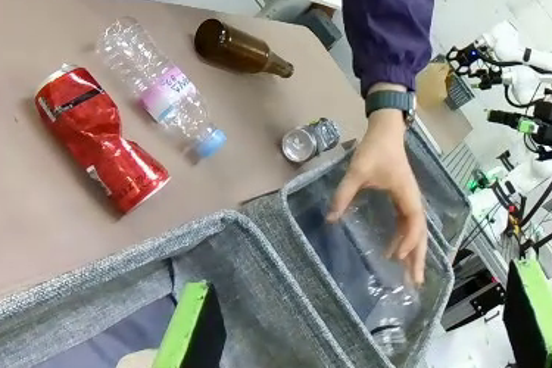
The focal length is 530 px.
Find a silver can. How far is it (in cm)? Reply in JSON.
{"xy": [303, 143], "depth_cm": 72.6}
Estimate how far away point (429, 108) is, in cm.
241.3
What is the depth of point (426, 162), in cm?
104.3
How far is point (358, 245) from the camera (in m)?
0.697
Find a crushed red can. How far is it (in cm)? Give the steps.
Location: (77, 111)
Edges: (75, 158), (120, 119)
Size in pixels = sqrt((120 - 75)^2 + (158 - 119)^2) = 60 px
Real size: about 4.8 cm
Depth = focal length * real size / size in pixels = 530 * 4.8 / 60 = 42.4 cm
